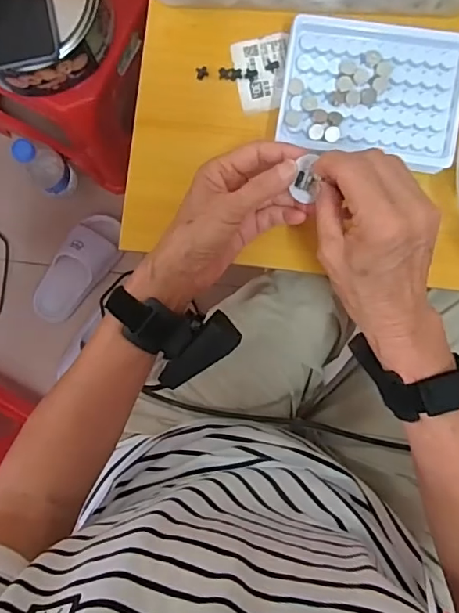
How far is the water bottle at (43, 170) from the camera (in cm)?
77.6
